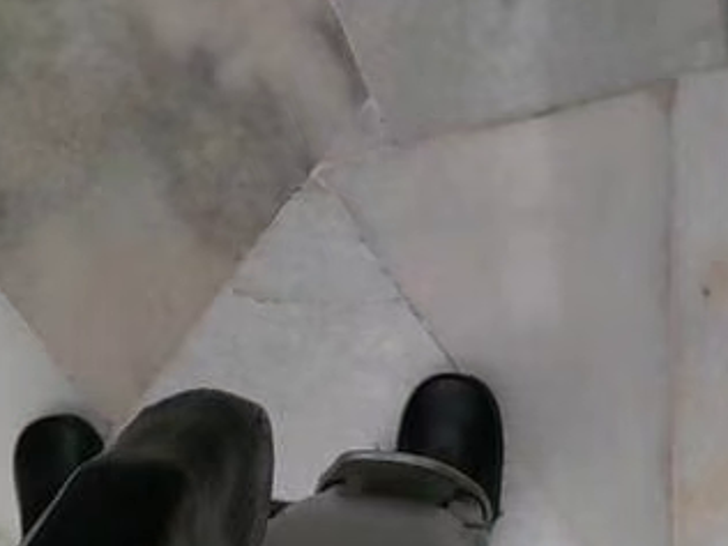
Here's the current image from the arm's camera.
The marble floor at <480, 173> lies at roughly 24.4 inches from the camera.
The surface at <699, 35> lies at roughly 23.6 inches from the camera.
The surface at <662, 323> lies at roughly 23.5 inches from the camera.
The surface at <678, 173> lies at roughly 23.6 inches from the camera.
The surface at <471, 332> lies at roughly 24.3 inches from the camera.
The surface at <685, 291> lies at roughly 23.4 inches from the camera.
